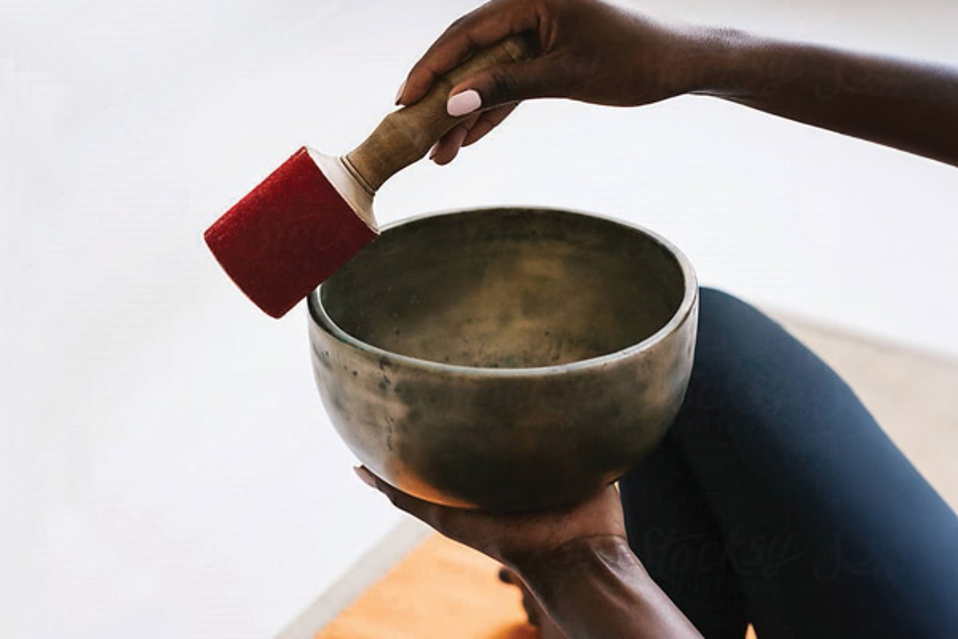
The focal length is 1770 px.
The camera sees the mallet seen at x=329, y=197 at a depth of 88.8 cm.
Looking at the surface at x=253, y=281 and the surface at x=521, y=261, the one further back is the surface at x=521, y=261.
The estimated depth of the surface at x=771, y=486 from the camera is 105.1 cm.
